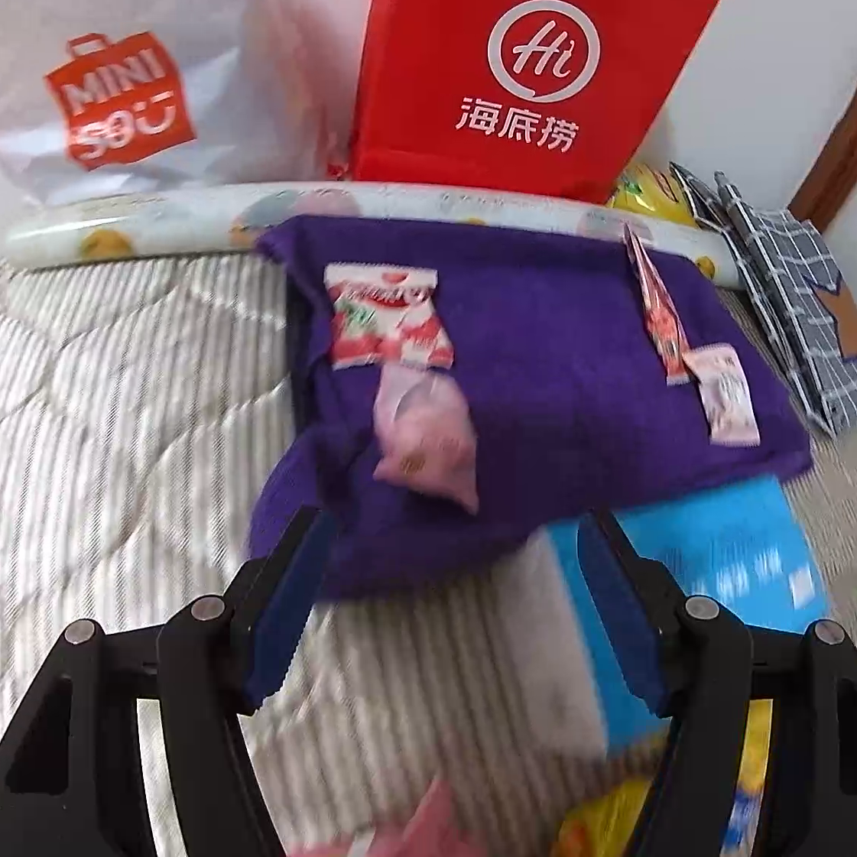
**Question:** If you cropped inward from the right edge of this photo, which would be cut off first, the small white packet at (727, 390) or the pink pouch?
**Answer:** The small white packet.

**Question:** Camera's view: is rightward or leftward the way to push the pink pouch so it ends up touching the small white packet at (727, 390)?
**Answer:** Rightward.

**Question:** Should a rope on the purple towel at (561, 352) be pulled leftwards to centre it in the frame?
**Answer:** Yes.

